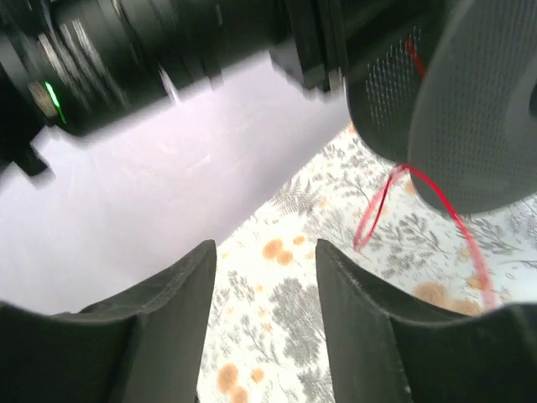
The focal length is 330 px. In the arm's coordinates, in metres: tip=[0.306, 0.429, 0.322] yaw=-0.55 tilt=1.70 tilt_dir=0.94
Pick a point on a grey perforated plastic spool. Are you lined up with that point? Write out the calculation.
Grey perforated plastic spool: pixel (472, 138)
Going straight down, the gripper lands: below the image
Offset right in the image ~ 0.105 m
Offset up in the image ~ 0.056 m
Image right, in the arm's axes = (cos(yaw), sin(yaw)) = (cos(-0.55), sin(-0.55)) = (0.853, -0.523)
Image up, in the arm's axes = (-sin(yaw), cos(yaw)) = (0.523, 0.853)
Move = offset right * image right + offset up * image up = 0.105 * (0.853, -0.523) + 0.056 * (0.523, 0.853) = (0.119, -0.007) m
New position = tip + move = (0.306, 0.429) + (0.119, -0.007) = (0.425, 0.422) m
Distance to move = sqrt(0.119**2 + (-0.007)**2) = 0.119 m
Lined up (within 0.02 m)? 0.119 >= 0.02, so no
